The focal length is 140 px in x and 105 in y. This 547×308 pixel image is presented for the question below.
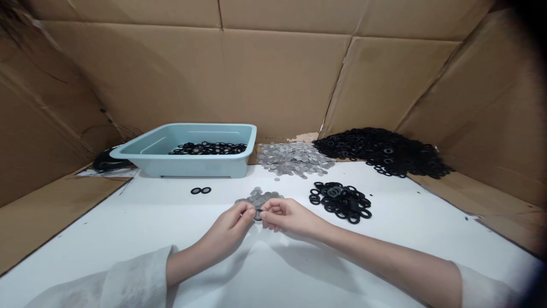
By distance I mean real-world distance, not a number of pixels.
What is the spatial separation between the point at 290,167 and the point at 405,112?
21.96 inches

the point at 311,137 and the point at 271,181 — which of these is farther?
the point at 311,137

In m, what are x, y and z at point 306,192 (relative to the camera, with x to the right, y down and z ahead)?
(0.098, 0.136, 0.344)

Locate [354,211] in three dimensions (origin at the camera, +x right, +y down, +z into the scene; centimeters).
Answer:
(18.3, 16.7, 28.8)

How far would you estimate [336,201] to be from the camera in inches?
12.32

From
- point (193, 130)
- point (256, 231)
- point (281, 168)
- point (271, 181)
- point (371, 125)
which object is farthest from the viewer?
point (371, 125)

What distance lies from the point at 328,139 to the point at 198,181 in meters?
0.510

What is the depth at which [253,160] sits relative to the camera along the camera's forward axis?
0.473m

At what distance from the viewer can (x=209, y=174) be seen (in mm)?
386

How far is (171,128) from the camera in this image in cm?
46.0

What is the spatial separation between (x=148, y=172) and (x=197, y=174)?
0.138m

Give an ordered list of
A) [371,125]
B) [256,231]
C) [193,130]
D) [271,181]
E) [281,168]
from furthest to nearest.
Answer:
[371,125] → [193,130] → [281,168] → [271,181] → [256,231]

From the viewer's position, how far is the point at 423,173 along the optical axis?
41.7 centimetres

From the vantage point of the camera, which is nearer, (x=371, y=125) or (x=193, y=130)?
(x=193, y=130)

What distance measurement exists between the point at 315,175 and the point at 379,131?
40.1cm

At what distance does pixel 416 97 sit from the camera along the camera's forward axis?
1.649 ft

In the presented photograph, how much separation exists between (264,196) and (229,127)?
1.094 ft

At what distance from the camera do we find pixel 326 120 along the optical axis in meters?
0.543

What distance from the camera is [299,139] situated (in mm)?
616

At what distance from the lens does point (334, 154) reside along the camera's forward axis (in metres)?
0.500

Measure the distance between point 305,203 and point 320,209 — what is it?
35mm

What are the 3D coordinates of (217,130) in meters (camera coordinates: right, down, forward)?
(-0.184, -0.101, 0.500)

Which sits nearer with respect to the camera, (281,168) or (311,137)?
(281,168)
